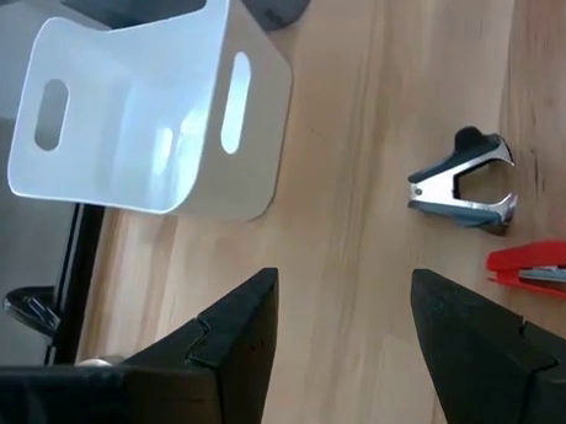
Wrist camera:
If the black-and-silver staple remover at (480, 149) swapped spots with whatever lies at the centre of the frame, would the centre item head left or right? -> right
From the point of view of a person staring straight into this camera, is the black-and-silver staple remover at (480, 149) toward their left or right? -> left
If the two vertical halves of the frame changed places, would the red stapler remover at (537, 262) be found to the right of the centre line? -> no
